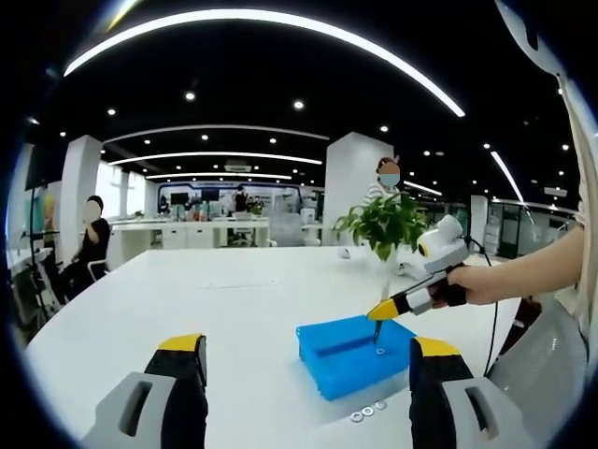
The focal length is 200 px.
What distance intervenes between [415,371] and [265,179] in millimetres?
5420

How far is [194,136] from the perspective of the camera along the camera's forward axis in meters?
3.312

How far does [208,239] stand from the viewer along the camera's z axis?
7.717ft

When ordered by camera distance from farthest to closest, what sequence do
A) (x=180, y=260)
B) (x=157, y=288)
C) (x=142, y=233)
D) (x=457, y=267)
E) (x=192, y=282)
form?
(x=142, y=233), (x=180, y=260), (x=192, y=282), (x=157, y=288), (x=457, y=267)

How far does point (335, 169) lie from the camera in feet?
11.420

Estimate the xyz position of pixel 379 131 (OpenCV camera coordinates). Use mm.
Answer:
(1336, -2142, 3134)

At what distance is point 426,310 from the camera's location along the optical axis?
0.240m

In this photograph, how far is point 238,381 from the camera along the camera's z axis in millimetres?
213

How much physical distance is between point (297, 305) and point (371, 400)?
0.309 metres

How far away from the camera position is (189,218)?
4633 mm

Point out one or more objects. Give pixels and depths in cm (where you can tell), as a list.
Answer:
- container (337, 361): 27.1 cm
- plant (382, 225): 67.2 cm
- person (388, 179)
- tweezers (377, 333)

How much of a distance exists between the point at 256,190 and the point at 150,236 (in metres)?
2.989

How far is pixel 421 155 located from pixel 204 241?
4591 mm

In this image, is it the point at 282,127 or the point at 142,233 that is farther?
the point at 282,127

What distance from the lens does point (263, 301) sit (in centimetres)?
47.9

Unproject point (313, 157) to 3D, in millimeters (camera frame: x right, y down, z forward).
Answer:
(105, -2272, 4829)

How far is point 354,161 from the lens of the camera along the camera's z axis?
303.3 centimetres

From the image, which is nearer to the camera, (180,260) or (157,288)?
(157,288)
